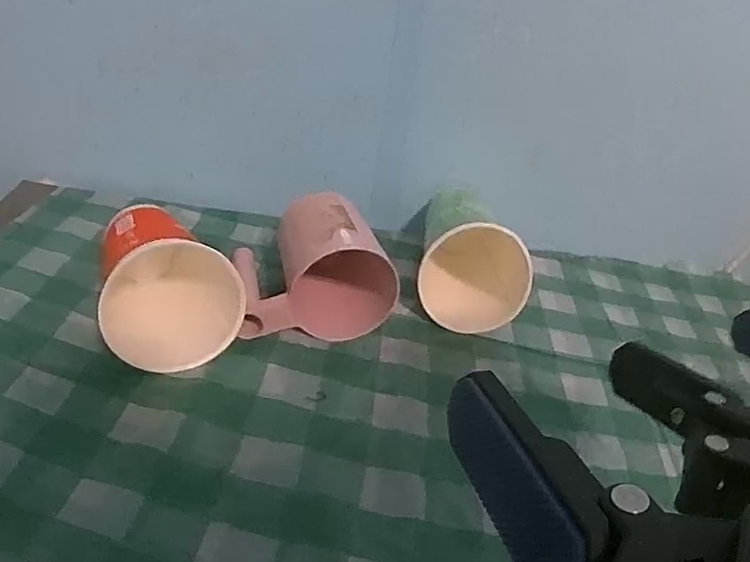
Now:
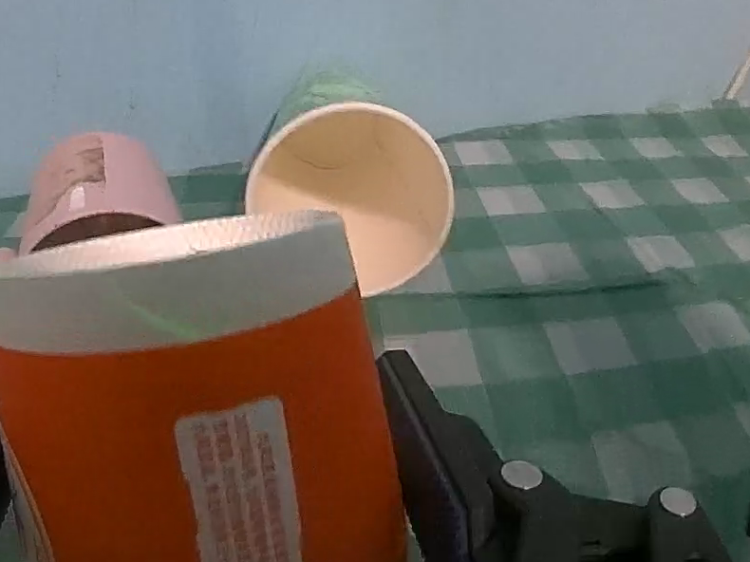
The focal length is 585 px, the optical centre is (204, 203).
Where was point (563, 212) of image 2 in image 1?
[586, 317]
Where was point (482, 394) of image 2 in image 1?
[522, 397]
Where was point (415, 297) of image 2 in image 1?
[492, 340]
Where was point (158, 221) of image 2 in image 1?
[386, 261]
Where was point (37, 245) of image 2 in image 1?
[322, 259]
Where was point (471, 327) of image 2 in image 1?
[520, 363]
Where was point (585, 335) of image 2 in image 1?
[581, 384]
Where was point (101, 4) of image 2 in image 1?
[338, 103]
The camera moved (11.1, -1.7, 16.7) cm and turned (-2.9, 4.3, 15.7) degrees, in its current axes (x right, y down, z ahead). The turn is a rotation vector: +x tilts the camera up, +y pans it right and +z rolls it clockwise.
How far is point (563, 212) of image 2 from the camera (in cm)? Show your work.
Same point in image 1: (586, 317)
Lens distortion: too large to triangulate
Estimated depth: about 28.0 cm
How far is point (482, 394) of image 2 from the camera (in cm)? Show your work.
Same point in image 1: (522, 397)
Lens distortion: too large to triangulate
Estimated depth: about 19.1 cm
